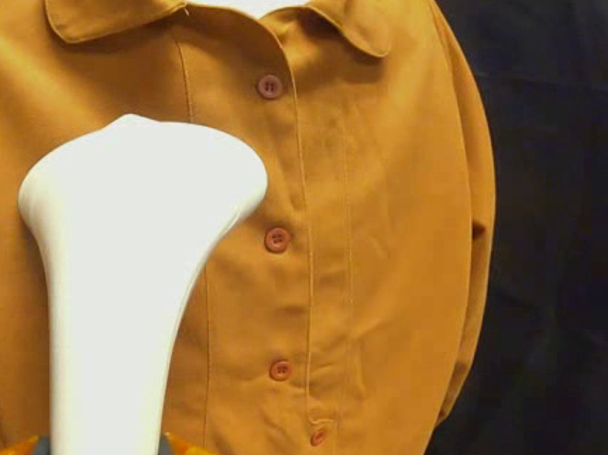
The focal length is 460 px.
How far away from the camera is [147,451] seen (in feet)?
0.361

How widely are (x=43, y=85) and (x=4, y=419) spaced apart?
0.769ft

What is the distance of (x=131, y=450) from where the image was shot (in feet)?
0.351

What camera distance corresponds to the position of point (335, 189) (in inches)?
12.41

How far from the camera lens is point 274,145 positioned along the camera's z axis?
0.941 ft

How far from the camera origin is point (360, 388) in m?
0.350

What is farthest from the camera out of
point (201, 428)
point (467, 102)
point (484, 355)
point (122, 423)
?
point (484, 355)

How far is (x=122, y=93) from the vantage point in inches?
9.34

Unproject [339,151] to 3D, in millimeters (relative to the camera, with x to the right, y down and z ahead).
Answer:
(27, -58, 314)

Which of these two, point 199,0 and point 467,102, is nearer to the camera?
point 199,0

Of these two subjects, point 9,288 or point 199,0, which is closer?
point 9,288

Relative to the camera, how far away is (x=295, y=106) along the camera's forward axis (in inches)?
11.25

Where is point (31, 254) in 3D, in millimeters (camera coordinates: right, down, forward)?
(-146, 17, 219)

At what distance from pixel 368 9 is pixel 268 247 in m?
0.209

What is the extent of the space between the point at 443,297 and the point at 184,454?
305 millimetres

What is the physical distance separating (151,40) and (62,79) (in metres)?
0.058

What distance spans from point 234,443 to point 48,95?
29.6 centimetres

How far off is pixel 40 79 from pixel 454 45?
342mm

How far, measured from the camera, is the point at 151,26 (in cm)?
23.5

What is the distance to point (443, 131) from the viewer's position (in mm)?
362

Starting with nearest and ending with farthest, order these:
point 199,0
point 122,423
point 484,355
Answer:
point 122,423
point 199,0
point 484,355

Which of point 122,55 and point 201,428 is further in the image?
point 201,428

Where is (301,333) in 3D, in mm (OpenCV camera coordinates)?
(1, 82, 316)
